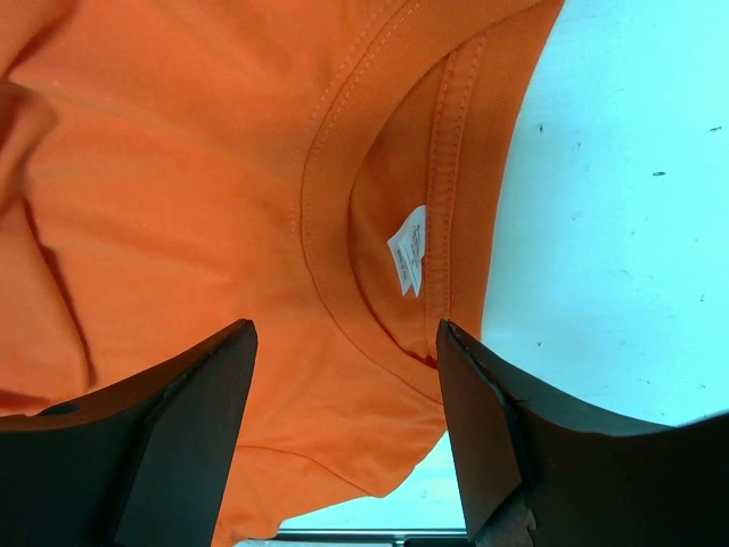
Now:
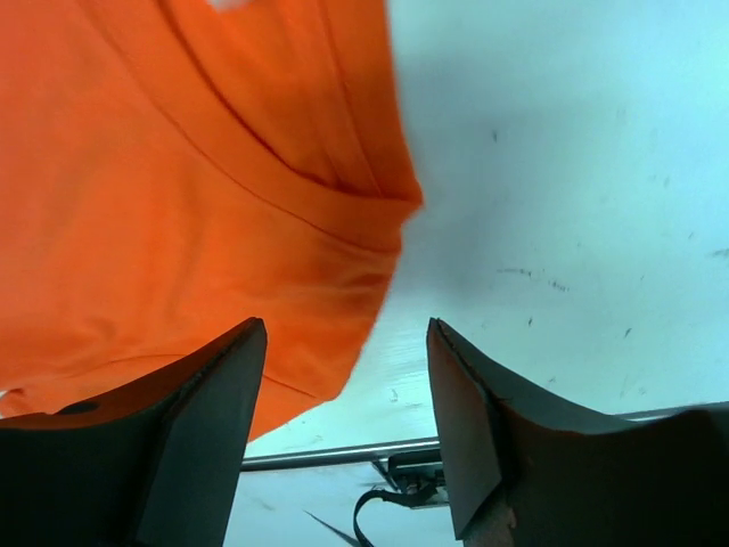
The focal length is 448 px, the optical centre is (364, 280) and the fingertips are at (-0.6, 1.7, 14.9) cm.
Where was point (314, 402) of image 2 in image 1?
[366, 496]
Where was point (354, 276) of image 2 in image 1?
[426, 418]
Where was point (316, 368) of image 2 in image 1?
[377, 474]
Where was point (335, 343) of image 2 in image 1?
[397, 458]
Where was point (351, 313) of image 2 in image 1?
[416, 440]
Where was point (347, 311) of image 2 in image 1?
[414, 437]
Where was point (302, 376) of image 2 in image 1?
[365, 478]
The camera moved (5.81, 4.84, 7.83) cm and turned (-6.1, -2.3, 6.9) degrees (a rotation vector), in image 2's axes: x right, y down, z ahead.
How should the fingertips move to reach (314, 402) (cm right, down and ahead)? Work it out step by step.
Same point in image 1: (366, 496)
Lens distortion: small
Without the rotation = (366, 496) rotated by (6.1, 2.3, -6.9) degrees = (406, 438)
Disparity in x = 406 - 314 = 92 px
Pixels from centre = 406 - 364 = 42 px
Depth = (focal length · move right - pixels from centre · move ahead) / disparity = (448 · 5.81 - 42 · 7.83) / 92 = (2602.88 - 328.86) / 92 = 2274.02 / 92 = 24.7 cm
Right of the camera = (x - centre x) · depth / focal length = (314 - 364) · 24.7 / 448 = -2.8 cm
Down from the camera = (y - centre y) · depth / focal length = (402 - 280) · 24.7 / 448 = 6.7 cm
Offset = (right, down, depth) - fingertips = (-2.8, 6.7, 24.7) - (-0.6, 1.7, 14.9) = (-2.2, 5.0, 9.8) cm
Between the fingers? no
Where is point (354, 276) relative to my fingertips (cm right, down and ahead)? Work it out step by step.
Same point in image 1: (426, 418)
Lens distortion: small
Without the rotation = (426, 418) rotated by (6.1, 2.3, -6.9) degrees = (456, 359)
Disparity in x = 456 - 354 = 102 px
Pixels from centre = 456 - 364 = 92 px
Depth = (focal length · move right - pixels from centre · move ahead) / disparity = (448 · 5.81 - 92 · 7.83) / 102 = (2602.88 - 720.36) / 102 = 1882.52 / 102 = 18.5 cm
Right of the camera = (x - centre x) · depth / focal length = (354 - 364) · 18.5 / 448 = -0.4 cm
Down from the camera = (y - centre y) · depth / focal length = (276 - 280) · 18.5 / 448 = -0.2 cm
Offset = (right, down, depth) - fingertips = (-0.4, -0.2, 18.5) - (-0.6, 1.7, 14.9) = (0.2, -1.9, 3.6) cm
Between the fingers? no
